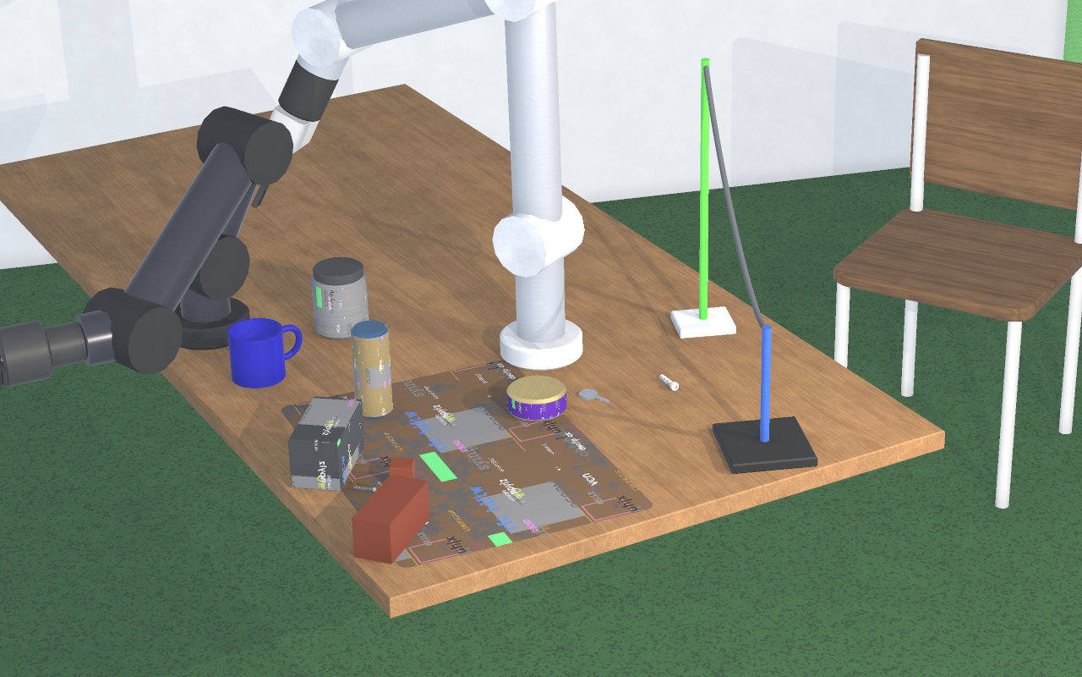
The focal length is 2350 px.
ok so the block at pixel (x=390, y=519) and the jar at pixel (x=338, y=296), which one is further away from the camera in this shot The jar
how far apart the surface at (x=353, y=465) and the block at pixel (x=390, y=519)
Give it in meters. Approx. 0.26 m
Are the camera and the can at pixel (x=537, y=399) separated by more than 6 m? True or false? False
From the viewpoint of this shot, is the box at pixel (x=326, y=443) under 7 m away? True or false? True
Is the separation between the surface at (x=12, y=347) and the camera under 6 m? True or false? True
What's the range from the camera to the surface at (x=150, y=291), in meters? Approx. 3.35 m
